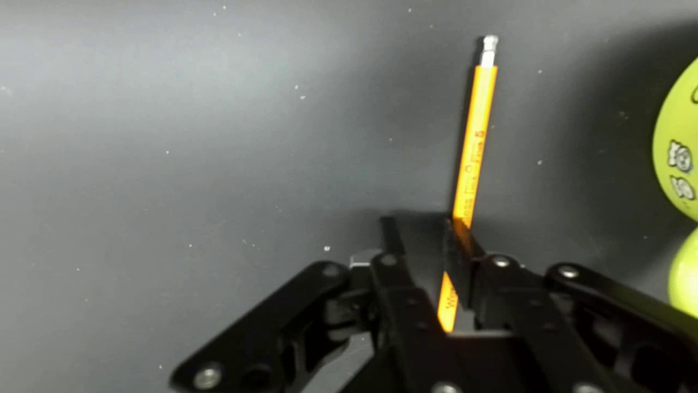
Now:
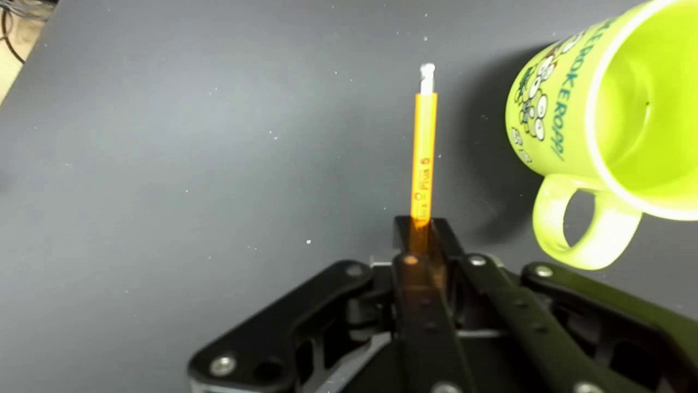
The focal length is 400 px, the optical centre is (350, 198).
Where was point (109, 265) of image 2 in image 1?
[60, 237]
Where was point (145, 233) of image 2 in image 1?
[109, 203]
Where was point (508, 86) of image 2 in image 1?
[675, 72]
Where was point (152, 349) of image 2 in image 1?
[110, 346]
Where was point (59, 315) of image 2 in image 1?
out of view
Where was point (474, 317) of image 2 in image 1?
on the gripper
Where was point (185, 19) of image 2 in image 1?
out of view
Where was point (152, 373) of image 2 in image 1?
[108, 374]
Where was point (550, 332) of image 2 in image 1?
on the gripper
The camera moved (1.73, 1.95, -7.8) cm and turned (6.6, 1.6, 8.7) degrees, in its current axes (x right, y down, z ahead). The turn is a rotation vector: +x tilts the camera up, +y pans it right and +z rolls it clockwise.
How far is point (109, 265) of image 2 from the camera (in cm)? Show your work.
Same point in image 1: (60, 237)
Lens distortion: small
With the camera's turn undone = (60, 237) rotated by (-6.6, -1.6, -8.7) degrees = (48, 332)
Parallax in y = 332 - 265 = 67 px
Pixels from centre = 332 - 198 = 134 px
Depth = (focal length · move down - pixels from centre · move ahead) / parallax = (400 · 1.95 - 134 · (-7.8)) / 67 = (780 - (-1045.2)) / 67 = 1825.2 / 67 = 27.2 cm
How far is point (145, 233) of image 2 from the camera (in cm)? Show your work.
Same point in image 1: (109, 203)
Lens distortion: small
With the camera's turn undone = (109, 203) rotated by (-6.6, -1.6, -8.7) degrees = (97, 288)
Parallax in y = 288 - 233 = 55 px
Pixels from centre = 288 - 198 = 90 px
Depth = (focal length · move down - pixels from centre · move ahead) / parallax = (400 · 1.95 - 90 · (-7.8)) / 55 = (780 - (-702)) / 55 = 1482 / 55 = 26.9 cm
